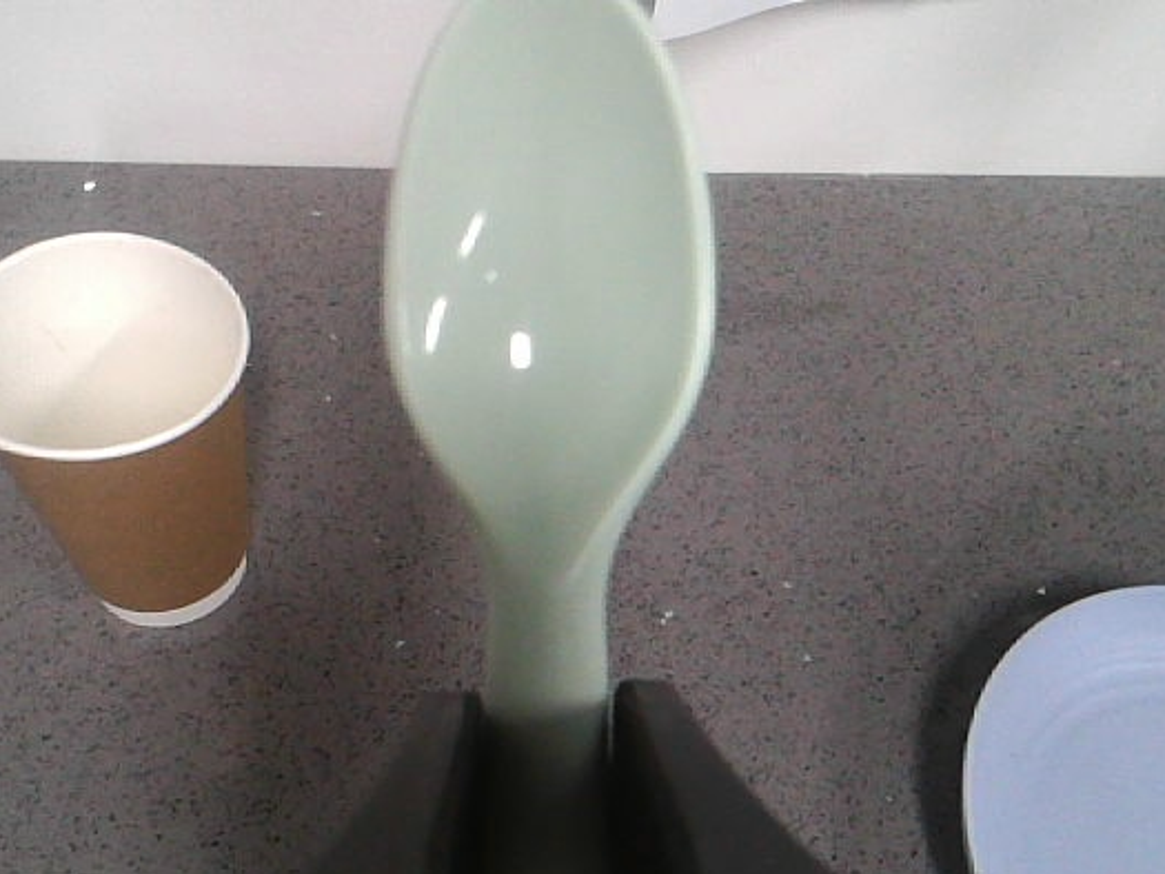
greater camera distance (the cup, the spoon): cup
the cup aperture needed (cm): 8
the cup span (cm): 13
